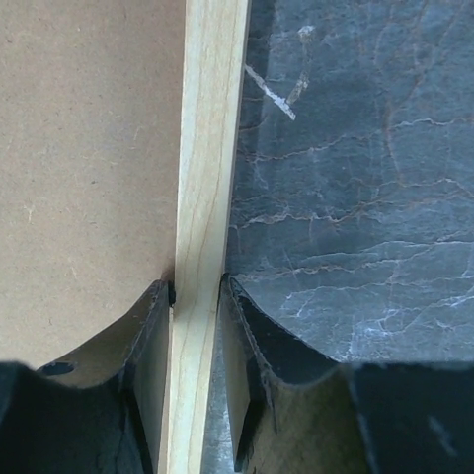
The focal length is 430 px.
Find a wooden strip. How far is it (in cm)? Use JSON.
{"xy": [208, 108], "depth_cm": 12.4}
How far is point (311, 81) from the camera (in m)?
0.12
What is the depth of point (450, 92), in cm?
11.7
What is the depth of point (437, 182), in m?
0.13
